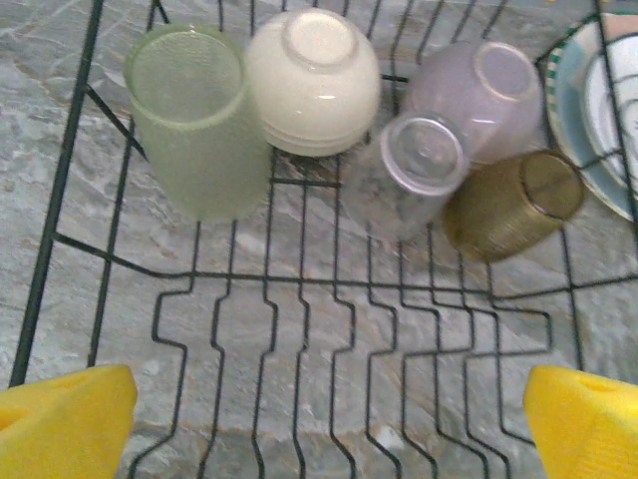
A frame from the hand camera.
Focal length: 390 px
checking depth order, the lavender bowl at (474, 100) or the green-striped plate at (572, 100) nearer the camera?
The lavender bowl

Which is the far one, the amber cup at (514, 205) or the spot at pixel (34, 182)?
The spot at pixel (34, 182)

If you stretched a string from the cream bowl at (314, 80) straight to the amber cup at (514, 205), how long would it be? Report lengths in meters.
0.154 m

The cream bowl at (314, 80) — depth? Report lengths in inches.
10.3 in

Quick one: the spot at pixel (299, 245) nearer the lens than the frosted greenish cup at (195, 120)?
No

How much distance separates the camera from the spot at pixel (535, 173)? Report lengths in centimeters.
24.7 cm

